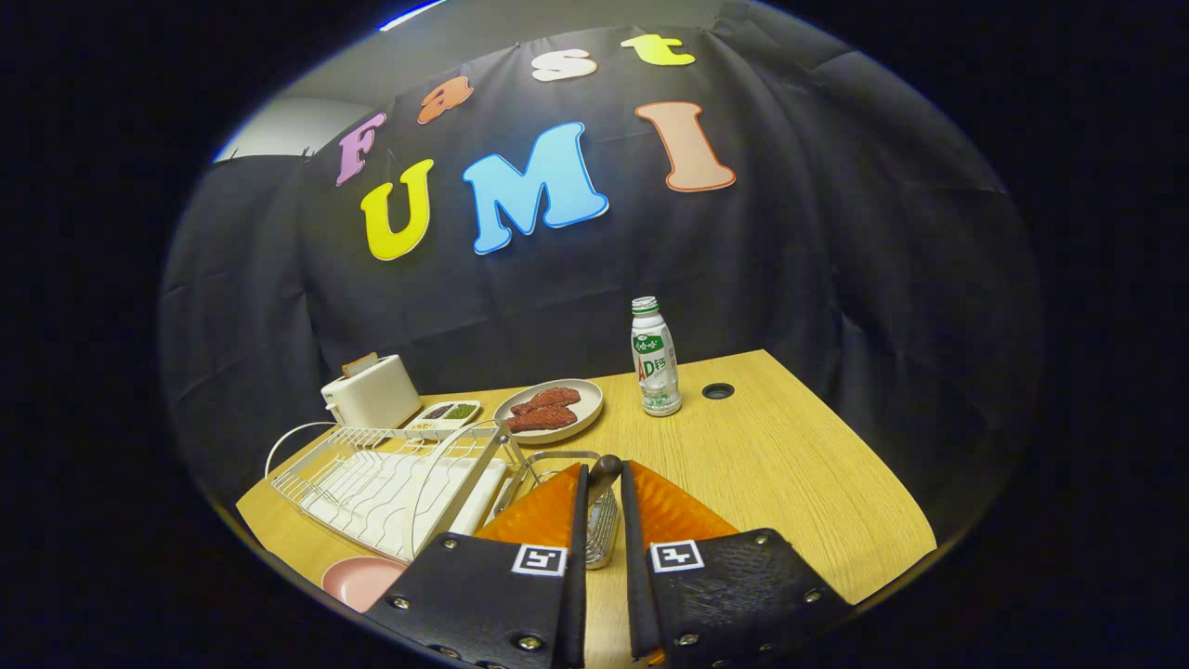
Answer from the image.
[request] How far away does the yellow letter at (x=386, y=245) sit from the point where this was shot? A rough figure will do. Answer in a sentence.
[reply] The yellow letter at (x=386, y=245) is at a depth of 26 in.
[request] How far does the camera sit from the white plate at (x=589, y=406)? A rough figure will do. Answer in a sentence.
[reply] The estimated depth of the white plate at (x=589, y=406) from the camera is 20 in.
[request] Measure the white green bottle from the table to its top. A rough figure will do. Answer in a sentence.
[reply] As it sits, the white green bottle is 8 in tall.
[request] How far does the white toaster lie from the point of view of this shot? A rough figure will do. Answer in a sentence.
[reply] The depth of the white toaster is 21 in.
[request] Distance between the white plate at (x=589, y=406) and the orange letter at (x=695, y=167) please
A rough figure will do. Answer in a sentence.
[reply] The distance separating the white plate at (x=589, y=406) and the orange letter at (x=695, y=167) is roughly 24 in.
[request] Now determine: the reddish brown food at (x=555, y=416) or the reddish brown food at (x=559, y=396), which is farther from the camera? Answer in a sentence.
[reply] Seen from the camera, of the reddish brown food at (x=555, y=416) and the reddish brown food at (x=559, y=396) the further one is the reddish brown food at (x=559, y=396).
